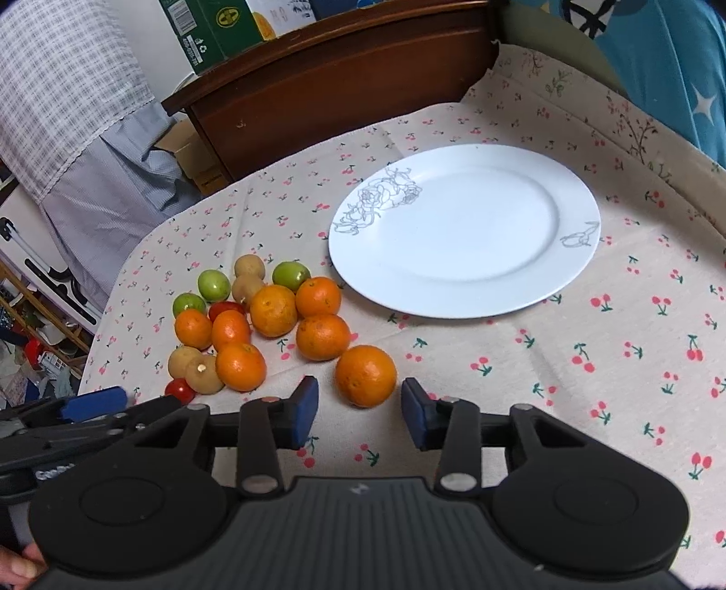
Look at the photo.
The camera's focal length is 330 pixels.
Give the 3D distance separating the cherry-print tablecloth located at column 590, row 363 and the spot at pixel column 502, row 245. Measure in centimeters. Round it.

10 centimeters

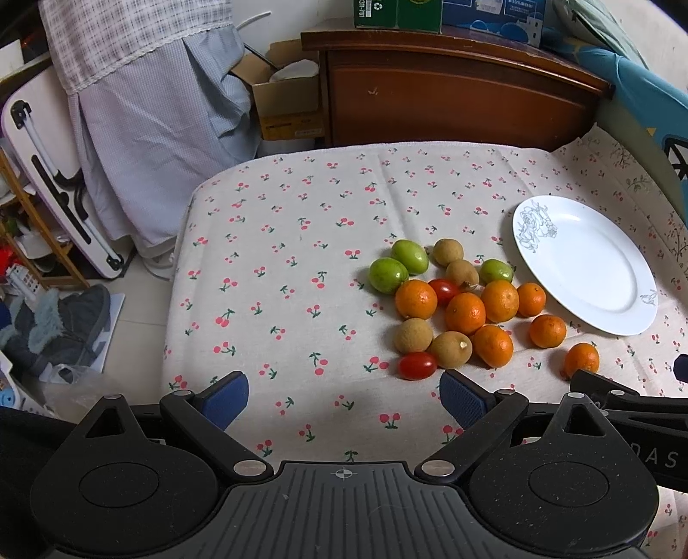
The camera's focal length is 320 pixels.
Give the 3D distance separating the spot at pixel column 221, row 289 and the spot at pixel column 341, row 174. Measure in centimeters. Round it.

20 centimeters

